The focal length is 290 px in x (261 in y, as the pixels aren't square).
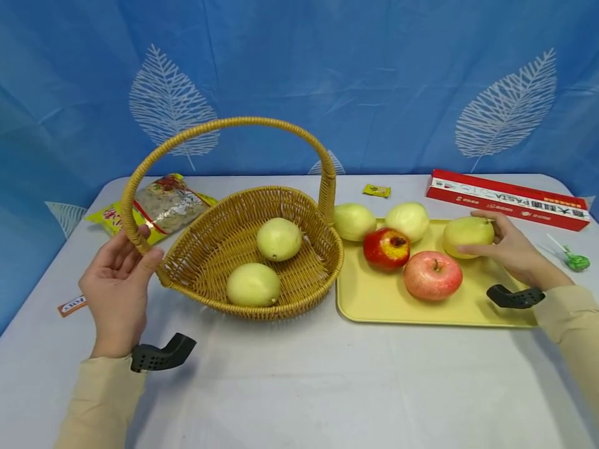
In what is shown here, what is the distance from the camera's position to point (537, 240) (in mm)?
520

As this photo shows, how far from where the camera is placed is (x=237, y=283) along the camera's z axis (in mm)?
398

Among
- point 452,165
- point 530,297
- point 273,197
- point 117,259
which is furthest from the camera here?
point 452,165

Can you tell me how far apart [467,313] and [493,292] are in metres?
0.051

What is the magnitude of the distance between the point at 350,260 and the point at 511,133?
17.45 inches

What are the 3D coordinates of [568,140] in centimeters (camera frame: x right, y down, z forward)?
(54.2, -19.0, 57.8)

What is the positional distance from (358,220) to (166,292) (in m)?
0.338

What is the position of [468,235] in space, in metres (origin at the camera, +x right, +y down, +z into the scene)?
(0.262, 0.018, 0.447)

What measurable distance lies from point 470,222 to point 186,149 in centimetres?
54.9

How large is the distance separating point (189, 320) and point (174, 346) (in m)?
0.127

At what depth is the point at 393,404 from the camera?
1.189 ft

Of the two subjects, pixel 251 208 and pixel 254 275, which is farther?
pixel 251 208

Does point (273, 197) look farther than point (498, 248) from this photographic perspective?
Yes

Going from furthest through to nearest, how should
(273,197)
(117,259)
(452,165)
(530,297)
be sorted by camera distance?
(452,165) → (273,197) → (530,297) → (117,259)

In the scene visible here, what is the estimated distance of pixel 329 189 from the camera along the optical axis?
395mm

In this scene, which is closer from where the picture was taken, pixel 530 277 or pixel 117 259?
pixel 117 259

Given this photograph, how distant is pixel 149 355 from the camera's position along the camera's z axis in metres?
0.313

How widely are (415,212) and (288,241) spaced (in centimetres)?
21.9

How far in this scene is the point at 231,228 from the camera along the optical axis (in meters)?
0.538

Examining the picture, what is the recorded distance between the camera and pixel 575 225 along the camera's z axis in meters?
0.524

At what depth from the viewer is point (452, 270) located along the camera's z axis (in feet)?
1.337

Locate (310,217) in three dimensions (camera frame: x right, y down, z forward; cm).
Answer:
(2.0, -1.4, 50.8)

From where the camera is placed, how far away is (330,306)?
45.0 centimetres
